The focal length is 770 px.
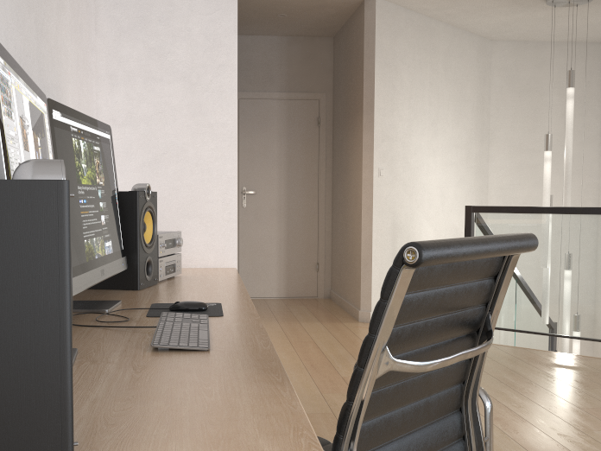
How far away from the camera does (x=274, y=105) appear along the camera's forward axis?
792 cm

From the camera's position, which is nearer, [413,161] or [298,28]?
[413,161]

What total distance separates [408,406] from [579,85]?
7.68m

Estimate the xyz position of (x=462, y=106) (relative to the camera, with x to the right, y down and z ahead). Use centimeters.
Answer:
(160, -117, 770)

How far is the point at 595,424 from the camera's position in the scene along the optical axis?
11.9 ft

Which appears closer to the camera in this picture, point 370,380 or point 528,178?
point 370,380

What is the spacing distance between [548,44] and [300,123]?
276 centimetres

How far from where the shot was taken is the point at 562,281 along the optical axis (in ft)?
17.5

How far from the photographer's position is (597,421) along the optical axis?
368 centimetres

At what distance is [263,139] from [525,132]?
2780 millimetres

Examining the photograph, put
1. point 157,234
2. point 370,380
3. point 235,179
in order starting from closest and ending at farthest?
point 370,380, point 157,234, point 235,179

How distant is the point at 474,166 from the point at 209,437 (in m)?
7.30

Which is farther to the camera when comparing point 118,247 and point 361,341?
point 361,341

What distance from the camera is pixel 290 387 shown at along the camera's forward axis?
1.24 metres

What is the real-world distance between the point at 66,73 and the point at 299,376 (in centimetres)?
254

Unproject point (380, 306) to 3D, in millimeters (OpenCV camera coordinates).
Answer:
(121, 123, 1170)

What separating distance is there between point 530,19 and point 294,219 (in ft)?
9.65

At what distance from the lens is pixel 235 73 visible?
3.31 m

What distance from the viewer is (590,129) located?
835 centimetres

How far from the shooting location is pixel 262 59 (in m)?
7.88

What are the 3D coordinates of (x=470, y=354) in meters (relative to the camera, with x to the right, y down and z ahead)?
(0.30, 0.23, 1.37)

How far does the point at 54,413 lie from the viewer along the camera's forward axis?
0.84 meters

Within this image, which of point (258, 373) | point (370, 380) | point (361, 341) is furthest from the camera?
point (361, 341)
